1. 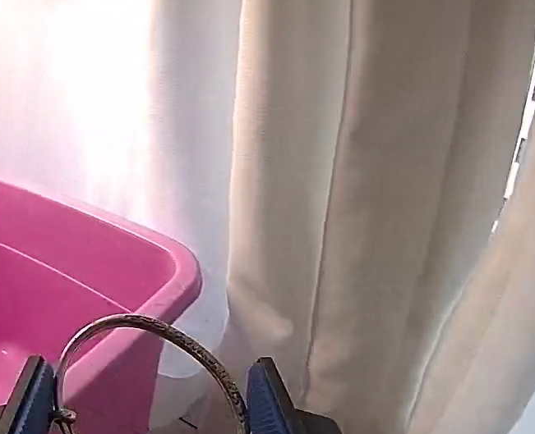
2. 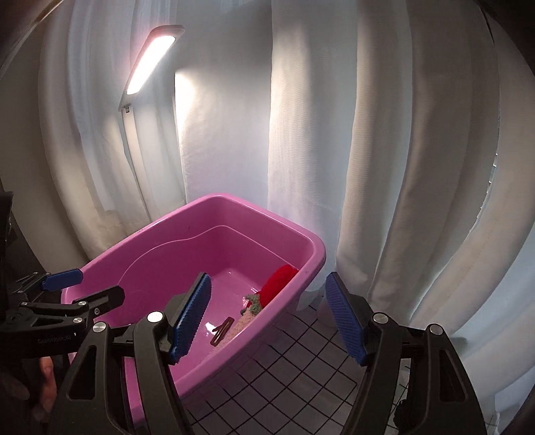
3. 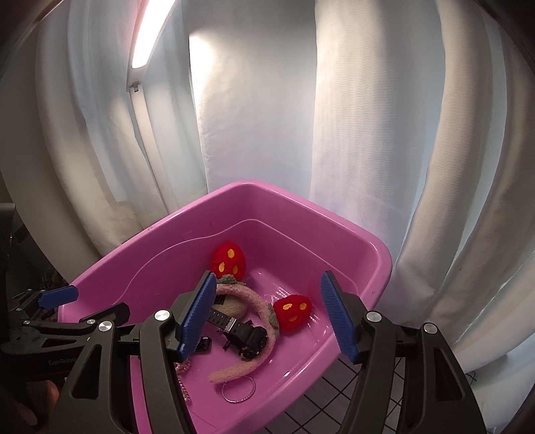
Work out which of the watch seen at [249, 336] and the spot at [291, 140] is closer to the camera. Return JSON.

{"result": "watch seen at [249, 336]"}

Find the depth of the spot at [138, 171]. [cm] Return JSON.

{"result_cm": 40.9}

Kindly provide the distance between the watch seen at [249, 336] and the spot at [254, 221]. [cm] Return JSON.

{"result_cm": 18.0}

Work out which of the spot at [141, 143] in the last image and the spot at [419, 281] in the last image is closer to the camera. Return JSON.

{"result": "spot at [419, 281] in the last image"}

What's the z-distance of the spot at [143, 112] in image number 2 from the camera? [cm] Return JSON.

{"result_cm": 38.6}

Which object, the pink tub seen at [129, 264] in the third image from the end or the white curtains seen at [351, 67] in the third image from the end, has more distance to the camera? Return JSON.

{"result": "pink tub"}

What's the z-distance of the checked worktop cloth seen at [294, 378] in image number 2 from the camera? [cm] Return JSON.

{"result_cm": 27.6}

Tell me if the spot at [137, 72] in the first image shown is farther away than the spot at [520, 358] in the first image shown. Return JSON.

{"result": true}

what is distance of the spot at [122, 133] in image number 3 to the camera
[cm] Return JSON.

{"result_cm": 33.5}

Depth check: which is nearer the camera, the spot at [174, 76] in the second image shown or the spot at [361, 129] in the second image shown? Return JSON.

{"result": "spot at [361, 129] in the second image shown"}

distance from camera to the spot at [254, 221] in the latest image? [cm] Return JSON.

{"result_cm": 34.1}

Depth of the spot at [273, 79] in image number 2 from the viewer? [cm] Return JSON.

{"result_cm": 21.4}

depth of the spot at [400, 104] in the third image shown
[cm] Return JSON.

{"result_cm": 10.8}

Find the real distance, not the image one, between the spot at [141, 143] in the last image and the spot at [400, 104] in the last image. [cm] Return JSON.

{"result_cm": 48.4}

